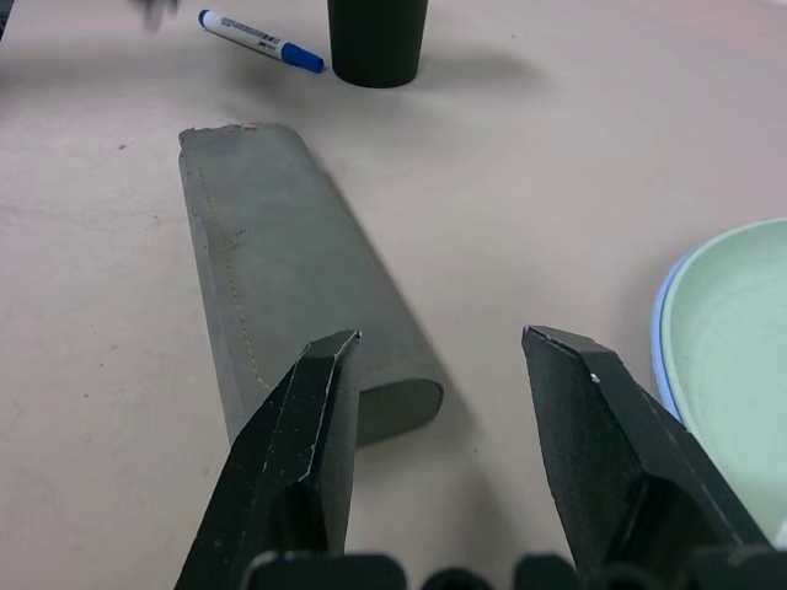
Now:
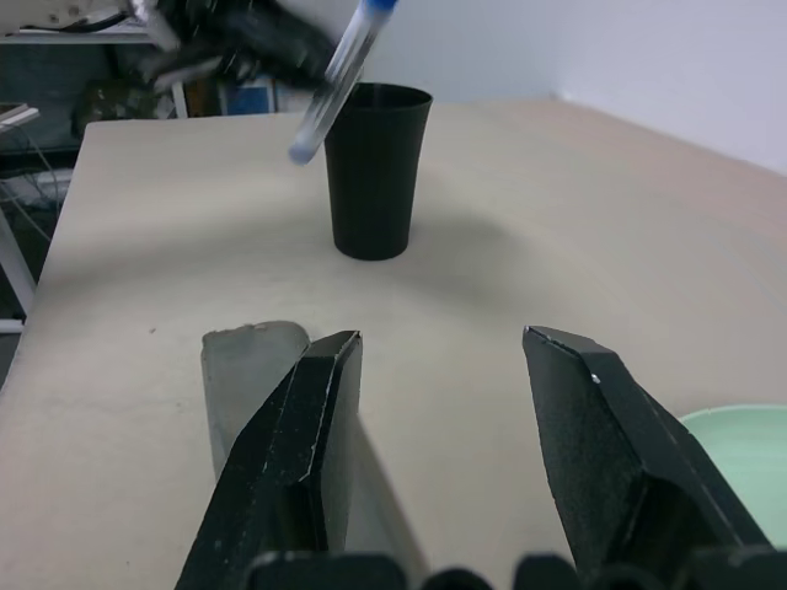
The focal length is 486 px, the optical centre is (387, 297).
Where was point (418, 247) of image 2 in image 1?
[430, 75]
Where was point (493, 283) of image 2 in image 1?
[517, 113]
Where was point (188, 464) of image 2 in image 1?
[167, 275]
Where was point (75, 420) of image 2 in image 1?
[31, 230]
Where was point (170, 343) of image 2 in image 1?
[142, 157]
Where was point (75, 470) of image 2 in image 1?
[33, 278]
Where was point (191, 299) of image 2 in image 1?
[165, 114]
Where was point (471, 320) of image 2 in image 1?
[493, 146]
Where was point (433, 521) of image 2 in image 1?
[454, 336]
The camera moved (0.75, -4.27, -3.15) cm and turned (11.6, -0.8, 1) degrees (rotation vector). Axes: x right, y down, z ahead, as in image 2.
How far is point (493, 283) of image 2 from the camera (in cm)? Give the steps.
In image 1: (517, 113)
Lens distortion: small
Corrected for the turn = (517, 113) rotated by (-11.6, 0.8, -1) degrees = (515, 216)
Parallax in y = 216 − 283 = -67 px
Pixels from centre = 216 − 297 = -81 px
Depth = (focal length × move down − pixels from centre × move ahead) ÷ parallax = (486 × (-4.27) − (-81) × (-3.15)) ÷ (-67) = (-2075.22 − 255.15) ÷ (-67) = -2330.37 ÷ (-67) = 34.8 cm
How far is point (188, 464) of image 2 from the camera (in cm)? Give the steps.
In image 1: (167, 275)
Lens distortion: small
Corrected for the turn = (167, 275) rotated by (-11.6, 0.8, -1) degrees = (173, 378)
Parallax in y = 378 − 464 = -86 px
Pixels from centre = 378 − 297 = 81 px
Depth = (focal length × move down − pixels from centre × move ahead) ÷ parallax = (486 × (-4.27) − 81 × (-3.15)) ÷ (-86) = (-2075.22 − (-255.15)) ÷ (-86) = -1820.07 ÷ (-86) = 21.2 cm
